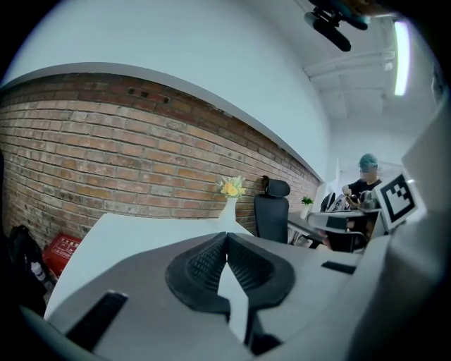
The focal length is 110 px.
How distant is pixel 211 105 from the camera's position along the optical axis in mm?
557

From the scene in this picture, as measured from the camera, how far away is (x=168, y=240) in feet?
1.265

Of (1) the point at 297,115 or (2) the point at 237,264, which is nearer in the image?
(2) the point at 237,264

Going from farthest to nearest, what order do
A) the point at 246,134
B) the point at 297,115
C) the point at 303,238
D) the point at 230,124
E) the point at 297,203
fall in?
1. the point at 303,238
2. the point at 297,203
3. the point at 297,115
4. the point at 246,134
5. the point at 230,124

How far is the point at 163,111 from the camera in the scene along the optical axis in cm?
44.0

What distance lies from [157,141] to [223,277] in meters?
0.632

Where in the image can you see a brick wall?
(105, 154)

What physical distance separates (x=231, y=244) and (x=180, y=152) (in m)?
0.537

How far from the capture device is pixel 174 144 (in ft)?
1.652

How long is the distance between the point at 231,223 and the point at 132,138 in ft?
2.229

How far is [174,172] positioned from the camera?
529mm

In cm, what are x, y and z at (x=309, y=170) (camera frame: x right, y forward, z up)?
(129.7, 137.5, 14.8)

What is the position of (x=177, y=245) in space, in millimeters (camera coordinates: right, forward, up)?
(-39, 76, -55)

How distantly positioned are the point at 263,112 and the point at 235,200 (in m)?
0.574

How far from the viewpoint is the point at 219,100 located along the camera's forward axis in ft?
1.511

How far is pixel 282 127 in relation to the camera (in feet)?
2.369

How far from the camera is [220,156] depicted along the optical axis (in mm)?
653
